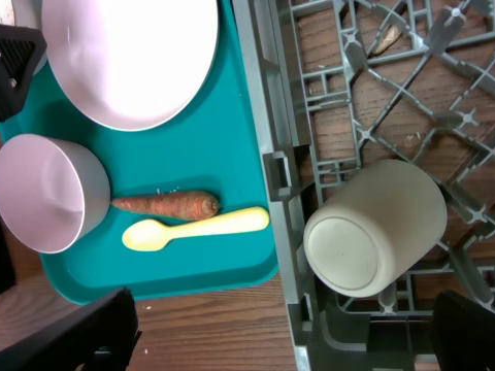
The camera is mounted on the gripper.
Question: A tray lid slides in from the camera's right side. Which is hidden first: the white cup @ (373, 230) or the orange-brown stick @ (193, 205)?
Answer: the white cup

Question: If the white cup @ (373, 230) were put where the pale yellow spoon @ (149, 235) is and the pale yellow spoon @ (149, 235) where the white cup @ (373, 230) is, would the pale yellow spoon @ (149, 235) be moving toward the camera?
Answer: yes

Question: If the white cup @ (373, 230) and the orange-brown stick @ (193, 205) got mixed up and traded places, where would the orange-brown stick @ (193, 205) sit relative to the white cup @ (373, 230) afterward, right or left?
Answer: right

